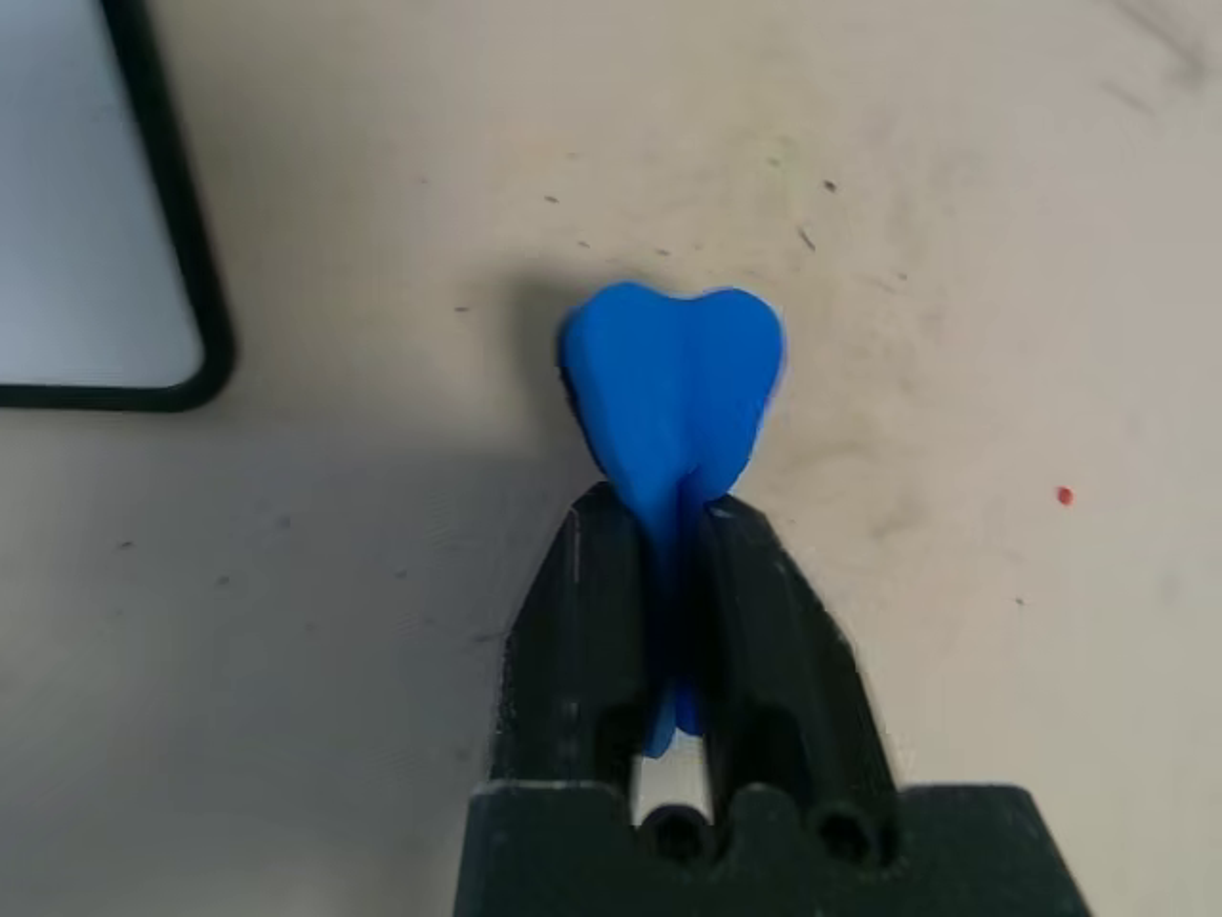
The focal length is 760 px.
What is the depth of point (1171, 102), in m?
0.13
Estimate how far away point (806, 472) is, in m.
0.13
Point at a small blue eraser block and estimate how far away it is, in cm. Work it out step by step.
Pixel: (673, 390)
Endpoints: (597, 460), (782, 364)
Apparent size = sqrt((782 - 597)**2 + (460 - 364)**2) = 208 px
Real size ~ 3.3 cm
Depth = focal length * real size / apparent size = 760 * 3.3 / 208 = 12.1 cm
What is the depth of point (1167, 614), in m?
0.14
